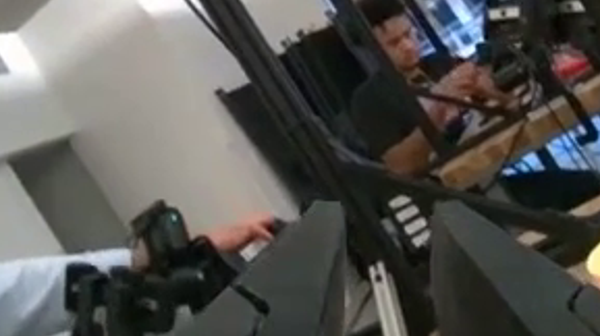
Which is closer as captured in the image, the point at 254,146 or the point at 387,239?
the point at 387,239

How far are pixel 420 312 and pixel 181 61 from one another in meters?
3.548

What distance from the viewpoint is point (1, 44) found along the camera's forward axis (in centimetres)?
445.4

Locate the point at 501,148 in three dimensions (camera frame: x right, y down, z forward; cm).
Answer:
(51.5, -5.2, 170.3)

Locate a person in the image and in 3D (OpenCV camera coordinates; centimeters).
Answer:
(391,81), at (27.8, -26.2, 202.5)

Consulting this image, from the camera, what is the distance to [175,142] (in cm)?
429.8

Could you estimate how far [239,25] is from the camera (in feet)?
2.615

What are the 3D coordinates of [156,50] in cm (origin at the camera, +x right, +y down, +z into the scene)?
(-88.0, -73.0, 419.9)

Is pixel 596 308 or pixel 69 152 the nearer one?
pixel 596 308

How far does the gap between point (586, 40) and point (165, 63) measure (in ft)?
12.492

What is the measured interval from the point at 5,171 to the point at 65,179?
425 mm

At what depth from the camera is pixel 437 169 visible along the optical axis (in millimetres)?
1871

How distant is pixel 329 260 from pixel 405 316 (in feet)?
2.476

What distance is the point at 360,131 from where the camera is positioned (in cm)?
205.3

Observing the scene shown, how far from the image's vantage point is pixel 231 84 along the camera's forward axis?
427.0cm

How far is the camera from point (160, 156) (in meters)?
4.364

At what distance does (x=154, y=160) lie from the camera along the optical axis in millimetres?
4383

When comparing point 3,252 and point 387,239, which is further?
point 3,252
